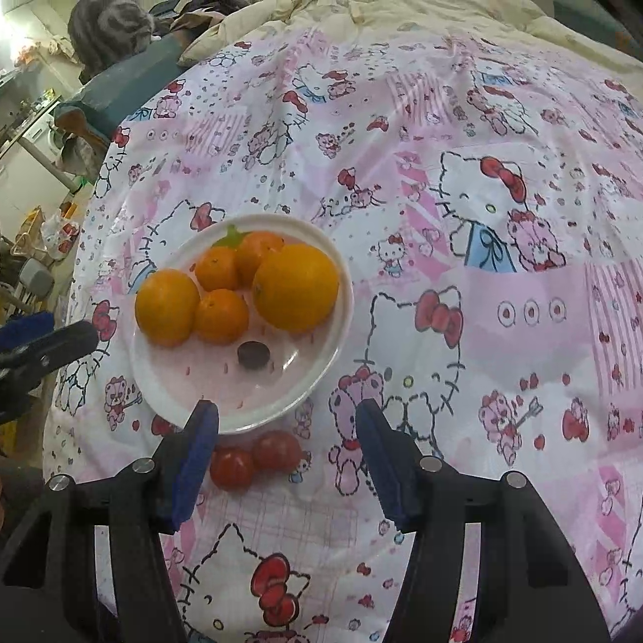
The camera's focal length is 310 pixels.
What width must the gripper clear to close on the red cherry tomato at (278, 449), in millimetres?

32 mm wide.

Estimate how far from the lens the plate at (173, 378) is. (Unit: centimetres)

Depth: 24.6 cm.

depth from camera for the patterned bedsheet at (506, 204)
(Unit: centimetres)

Roughly 18.7 cm.

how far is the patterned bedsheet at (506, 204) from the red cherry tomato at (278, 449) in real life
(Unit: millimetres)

Around 258 mm, point to point.

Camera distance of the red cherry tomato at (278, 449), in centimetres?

I'd say 18.4 cm.

